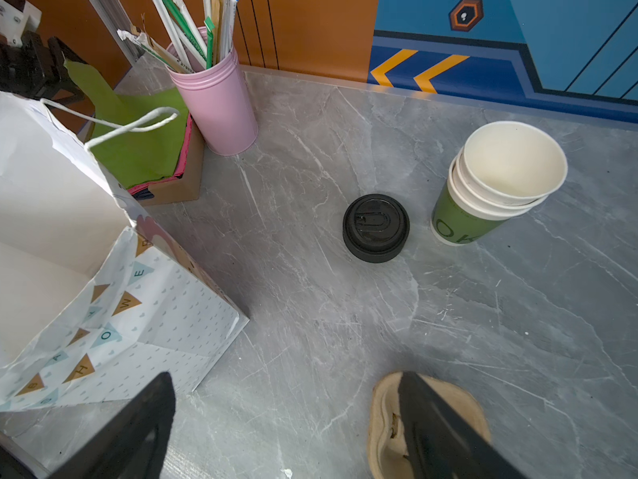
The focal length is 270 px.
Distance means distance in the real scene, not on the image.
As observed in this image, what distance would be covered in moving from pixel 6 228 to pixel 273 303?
0.308 metres

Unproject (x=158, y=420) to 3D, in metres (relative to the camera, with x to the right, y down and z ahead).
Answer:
(-0.050, 0.053, 0.079)

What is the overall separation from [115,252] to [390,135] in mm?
463

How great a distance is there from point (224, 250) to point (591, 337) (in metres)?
0.477

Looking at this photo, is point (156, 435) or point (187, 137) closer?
point (156, 435)

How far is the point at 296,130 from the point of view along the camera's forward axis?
50.2cm

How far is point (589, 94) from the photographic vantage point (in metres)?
0.488

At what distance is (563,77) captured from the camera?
0.476 metres

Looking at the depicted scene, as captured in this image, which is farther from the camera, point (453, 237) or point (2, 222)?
point (453, 237)

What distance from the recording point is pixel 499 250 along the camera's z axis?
0.404 meters

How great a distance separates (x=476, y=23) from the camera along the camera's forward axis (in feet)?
1.448

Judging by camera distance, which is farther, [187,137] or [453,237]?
[187,137]

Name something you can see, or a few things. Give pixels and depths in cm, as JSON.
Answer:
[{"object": "brown pulp cup carrier", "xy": [379, 414], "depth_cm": 28.1}, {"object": "green bottom cup", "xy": [462, 217], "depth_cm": 33.4}]

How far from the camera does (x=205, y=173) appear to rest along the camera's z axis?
471 mm

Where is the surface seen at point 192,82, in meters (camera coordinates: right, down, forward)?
(-0.180, -0.208, 0.355)

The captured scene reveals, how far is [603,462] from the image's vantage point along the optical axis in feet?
1.041

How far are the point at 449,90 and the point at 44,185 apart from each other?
64.5 cm

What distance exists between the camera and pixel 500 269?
1.292ft
